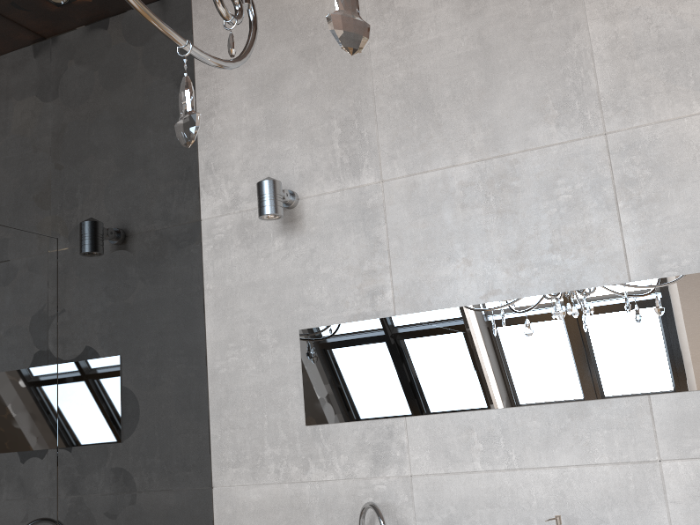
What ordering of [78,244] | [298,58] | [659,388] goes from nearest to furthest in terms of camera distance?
[659,388]
[78,244]
[298,58]

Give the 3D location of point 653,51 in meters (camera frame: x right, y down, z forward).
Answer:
(1.08, -0.75, 2.73)

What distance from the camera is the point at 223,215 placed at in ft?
11.2

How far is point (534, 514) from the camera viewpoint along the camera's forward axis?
2.68m

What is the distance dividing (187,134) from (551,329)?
181cm

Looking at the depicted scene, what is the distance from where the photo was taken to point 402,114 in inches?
122

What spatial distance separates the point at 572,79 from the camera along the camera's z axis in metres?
2.84

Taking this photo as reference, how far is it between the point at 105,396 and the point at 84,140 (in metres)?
0.92

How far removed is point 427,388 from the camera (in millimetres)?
2894

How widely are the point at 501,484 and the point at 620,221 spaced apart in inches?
39.6

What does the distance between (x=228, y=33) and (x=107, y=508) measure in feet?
6.82

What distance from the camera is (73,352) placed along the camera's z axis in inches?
104

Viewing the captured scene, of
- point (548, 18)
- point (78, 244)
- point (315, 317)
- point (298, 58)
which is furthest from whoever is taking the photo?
point (298, 58)

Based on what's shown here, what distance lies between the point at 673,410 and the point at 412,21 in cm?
177

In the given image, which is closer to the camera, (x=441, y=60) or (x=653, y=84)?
(x=653, y=84)

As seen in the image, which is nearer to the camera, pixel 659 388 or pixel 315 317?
pixel 659 388

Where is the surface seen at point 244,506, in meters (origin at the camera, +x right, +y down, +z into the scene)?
(-0.42, 0.97, 3.15)

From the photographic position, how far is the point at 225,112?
3475 millimetres

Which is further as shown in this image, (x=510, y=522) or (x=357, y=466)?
(x=357, y=466)

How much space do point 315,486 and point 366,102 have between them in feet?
5.04

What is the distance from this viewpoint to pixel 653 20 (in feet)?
9.02

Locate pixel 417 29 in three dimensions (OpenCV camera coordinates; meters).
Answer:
(0.27, -0.94, 3.14)

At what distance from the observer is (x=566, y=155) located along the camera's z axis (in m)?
2.81
